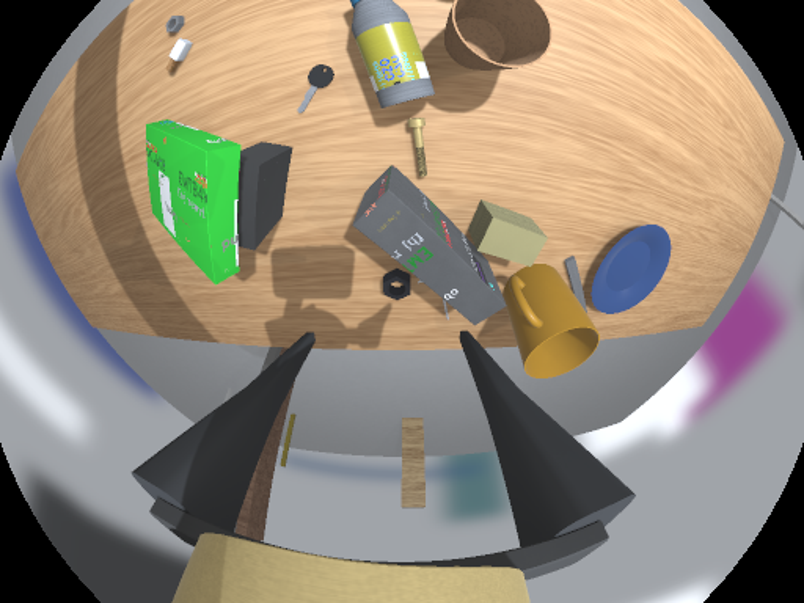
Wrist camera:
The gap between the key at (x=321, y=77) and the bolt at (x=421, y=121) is 0.078m.
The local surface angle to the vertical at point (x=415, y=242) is 90 deg.
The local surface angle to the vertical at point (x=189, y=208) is 63 deg.
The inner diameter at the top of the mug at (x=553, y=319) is 0.091m.
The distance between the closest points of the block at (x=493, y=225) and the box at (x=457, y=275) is 0.007m.
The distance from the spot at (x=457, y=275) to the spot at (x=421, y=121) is 0.138m.
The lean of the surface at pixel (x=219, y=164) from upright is 27 deg.
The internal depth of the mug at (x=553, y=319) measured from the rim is 0.104m.
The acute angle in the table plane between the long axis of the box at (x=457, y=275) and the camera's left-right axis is 45 deg.
